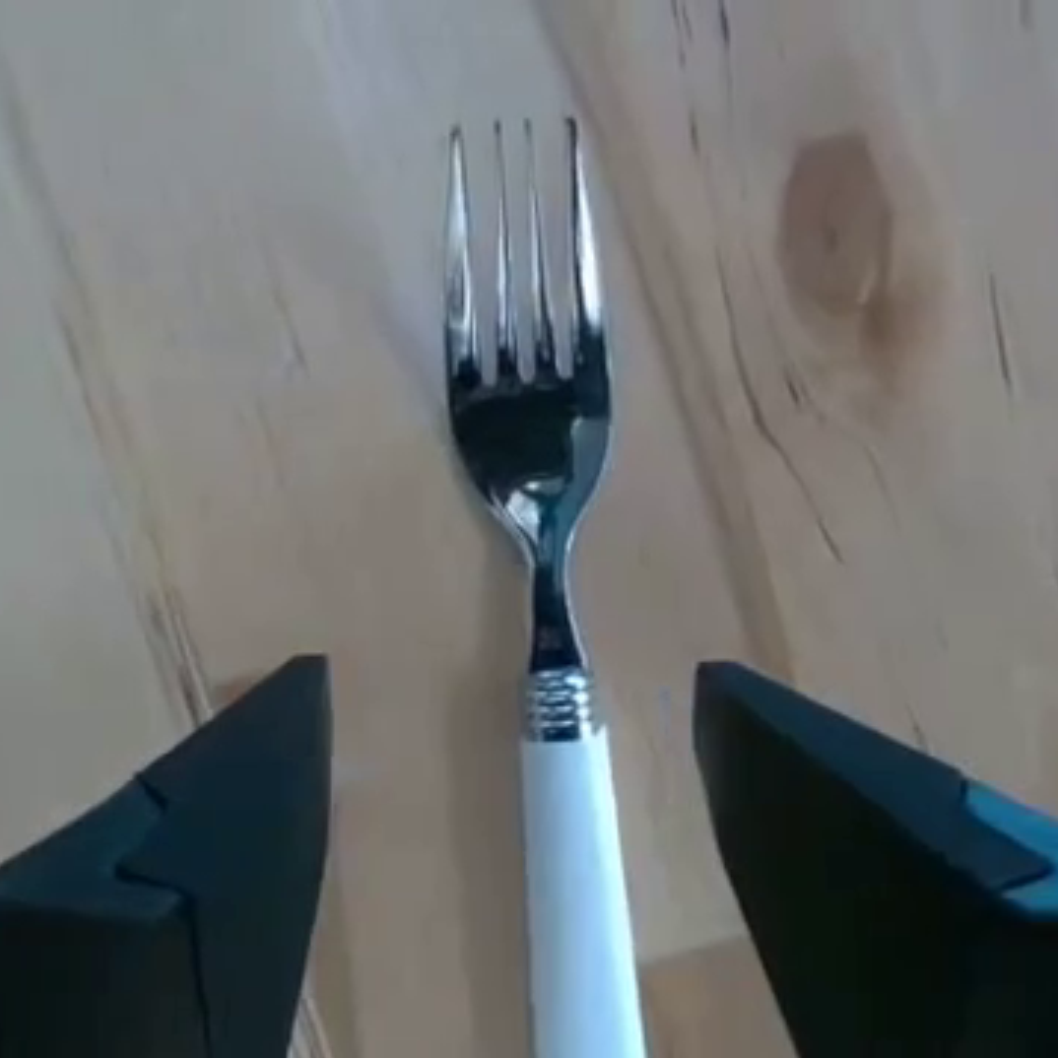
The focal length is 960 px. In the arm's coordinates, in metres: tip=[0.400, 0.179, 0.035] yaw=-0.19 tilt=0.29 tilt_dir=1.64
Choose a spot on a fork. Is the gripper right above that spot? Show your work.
Fork: at (548, 639)
Going straight down, the gripper lands at: (534, 639)
Offset right in the picture: about 0.002 m
Offset up in the picture: about 0.000 m
Picture right, in the arm's axes = (cos(yaw), sin(yaw)) = (cos(-0.19), sin(-0.19)) = (0.982, -0.189)
Picture up, in the arm's axes = (-sin(yaw), cos(yaw)) = (0.189, 0.982)
Move = offset right * picture right + offset up * picture up = 0.002 * (0.982, -0.189) + 0.000 * (0.189, 0.982) = (0.002, 0.000) m
Goal = tip + move = (0.400, 0.179) + (0.002, 0.000) = (0.402, 0.179) m
Distance to move = sqrt(0.002^2 + 0.000^2) = 0.002 m
Lined up (within 0.02 m)? 0.002 < 0.02, so yes
